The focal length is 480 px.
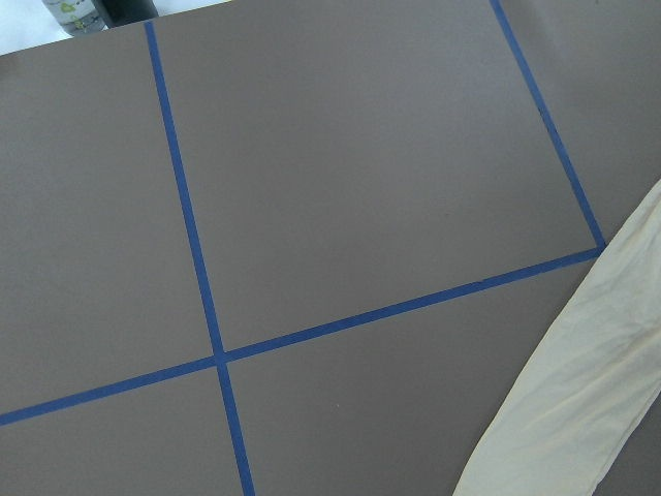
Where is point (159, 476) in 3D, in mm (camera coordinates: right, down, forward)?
(-157, 206, 438)

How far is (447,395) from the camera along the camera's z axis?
1.497 feet

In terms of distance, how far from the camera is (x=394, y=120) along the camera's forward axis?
52.9 cm

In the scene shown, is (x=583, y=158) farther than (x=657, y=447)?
Yes

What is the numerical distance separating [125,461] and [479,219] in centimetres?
41.6

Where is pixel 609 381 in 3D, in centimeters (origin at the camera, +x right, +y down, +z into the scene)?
(26.5, 12.5, 45.6)

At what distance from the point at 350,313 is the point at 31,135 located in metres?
0.398

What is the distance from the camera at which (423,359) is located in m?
0.465

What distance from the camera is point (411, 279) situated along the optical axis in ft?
1.589

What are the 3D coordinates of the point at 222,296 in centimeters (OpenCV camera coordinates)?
(-10.8, 4.5, 48.0)

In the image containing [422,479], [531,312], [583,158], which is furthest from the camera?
[583,158]

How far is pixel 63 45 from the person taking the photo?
0.553 meters

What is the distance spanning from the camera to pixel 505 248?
492mm

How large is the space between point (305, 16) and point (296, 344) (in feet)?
1.243

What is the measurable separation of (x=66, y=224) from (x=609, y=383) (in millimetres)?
563

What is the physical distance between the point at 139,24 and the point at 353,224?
34.8 centimetres

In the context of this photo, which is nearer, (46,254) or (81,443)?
(81,443)

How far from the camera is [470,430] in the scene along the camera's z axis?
44.8 centimetres

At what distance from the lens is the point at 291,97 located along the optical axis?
0.536 metres

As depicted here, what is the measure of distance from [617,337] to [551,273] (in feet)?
0.279

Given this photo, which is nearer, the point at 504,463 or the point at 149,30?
the point at 504,463

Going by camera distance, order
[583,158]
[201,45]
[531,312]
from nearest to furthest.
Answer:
[531,312], [583,158], [201,45]

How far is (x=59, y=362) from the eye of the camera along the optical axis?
46.4 centimetres
